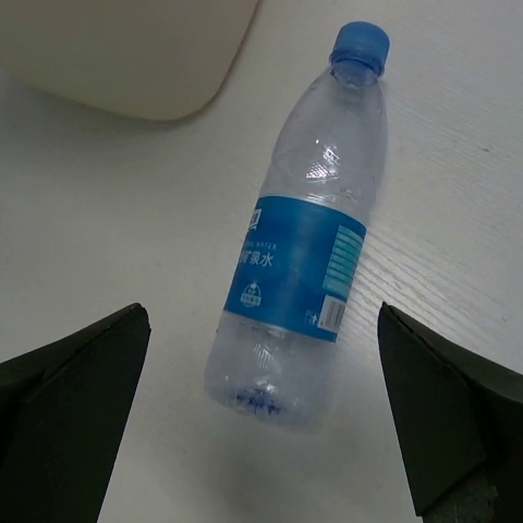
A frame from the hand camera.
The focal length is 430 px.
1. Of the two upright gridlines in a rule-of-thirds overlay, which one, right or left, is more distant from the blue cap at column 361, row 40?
Left.
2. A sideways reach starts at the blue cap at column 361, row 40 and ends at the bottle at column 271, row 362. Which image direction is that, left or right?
Left.
